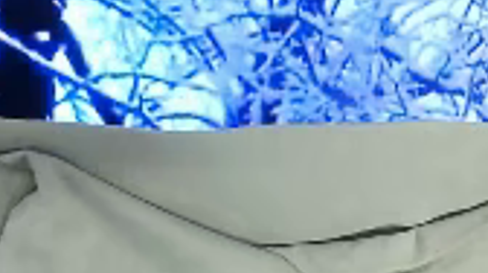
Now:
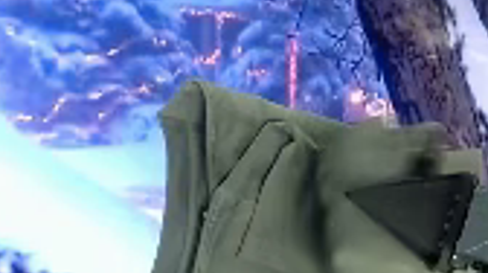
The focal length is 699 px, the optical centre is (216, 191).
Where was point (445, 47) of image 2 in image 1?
out of view
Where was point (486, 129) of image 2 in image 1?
out of view
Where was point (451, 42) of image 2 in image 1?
out of view
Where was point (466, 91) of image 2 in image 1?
out of view
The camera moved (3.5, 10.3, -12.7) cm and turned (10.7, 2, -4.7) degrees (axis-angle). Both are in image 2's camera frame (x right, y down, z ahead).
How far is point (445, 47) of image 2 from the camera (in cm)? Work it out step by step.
Match in image 1: out of view, so can't triangulate
Depth ≈ 66.9 cm
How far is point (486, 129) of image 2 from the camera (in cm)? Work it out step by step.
Match in image 1: out of view, so can't triangulate
Depth ≈ 69.8 cm
